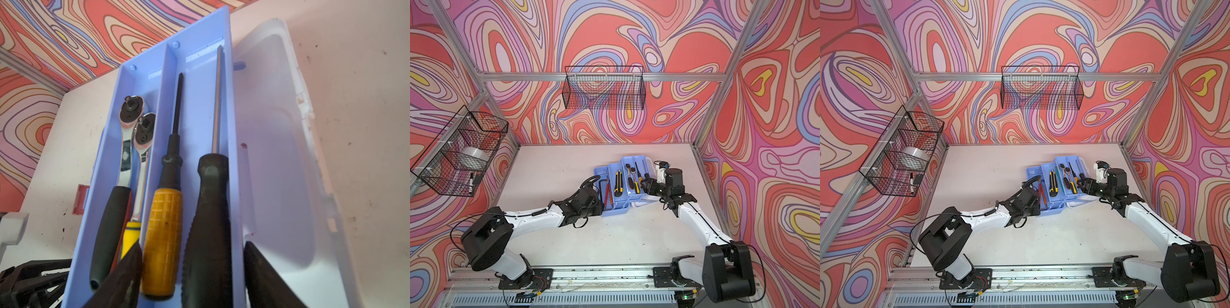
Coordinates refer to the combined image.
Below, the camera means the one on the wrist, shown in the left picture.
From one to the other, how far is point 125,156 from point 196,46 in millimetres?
130

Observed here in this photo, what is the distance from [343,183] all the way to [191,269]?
19.0cm

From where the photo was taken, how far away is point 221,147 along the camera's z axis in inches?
5.31

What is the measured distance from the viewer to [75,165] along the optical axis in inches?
17.71

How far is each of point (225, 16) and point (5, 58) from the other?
82.9 cm

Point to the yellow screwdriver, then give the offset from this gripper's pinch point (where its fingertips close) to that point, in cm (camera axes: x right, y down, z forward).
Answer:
(163, 234), offset (-1.5, -0.6, 0.6)

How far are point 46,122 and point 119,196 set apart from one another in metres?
0.793

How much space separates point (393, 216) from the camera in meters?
0.174

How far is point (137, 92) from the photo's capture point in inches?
8.27

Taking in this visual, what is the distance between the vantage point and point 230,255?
0.089 m

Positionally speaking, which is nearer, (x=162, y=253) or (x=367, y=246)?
(x=162, y=253)

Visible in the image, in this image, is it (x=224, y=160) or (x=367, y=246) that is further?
(x=367, y=246)

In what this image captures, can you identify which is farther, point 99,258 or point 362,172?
point 362,172

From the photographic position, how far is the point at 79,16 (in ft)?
1.395

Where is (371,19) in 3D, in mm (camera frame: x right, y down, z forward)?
(209, -159, 239)

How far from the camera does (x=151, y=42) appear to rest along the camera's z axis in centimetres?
47.6

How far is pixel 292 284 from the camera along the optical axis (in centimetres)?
17.8

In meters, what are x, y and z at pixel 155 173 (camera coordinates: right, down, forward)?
(-0.038, 0.014, 0.127)
